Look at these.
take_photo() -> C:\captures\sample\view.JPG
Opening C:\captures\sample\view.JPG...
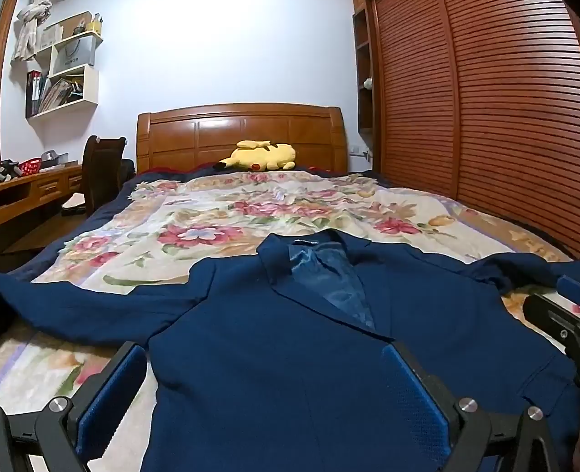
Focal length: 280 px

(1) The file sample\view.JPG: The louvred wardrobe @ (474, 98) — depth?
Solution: Approx. 36.1 in.
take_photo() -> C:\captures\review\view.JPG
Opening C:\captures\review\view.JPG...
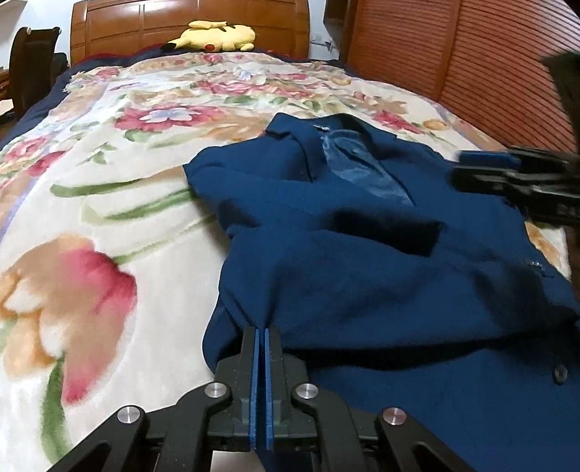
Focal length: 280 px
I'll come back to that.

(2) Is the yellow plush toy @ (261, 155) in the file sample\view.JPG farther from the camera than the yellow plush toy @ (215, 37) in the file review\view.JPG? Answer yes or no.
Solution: Yes.
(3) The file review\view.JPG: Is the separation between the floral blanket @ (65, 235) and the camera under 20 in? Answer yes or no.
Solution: Yes.
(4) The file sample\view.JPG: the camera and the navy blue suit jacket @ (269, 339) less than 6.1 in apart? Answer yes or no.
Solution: No.
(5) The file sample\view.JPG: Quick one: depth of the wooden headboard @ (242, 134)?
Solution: Approx. 70.0 in.
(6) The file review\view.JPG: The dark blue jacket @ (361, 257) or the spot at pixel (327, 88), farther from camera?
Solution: The spot at pixel (327, 88).
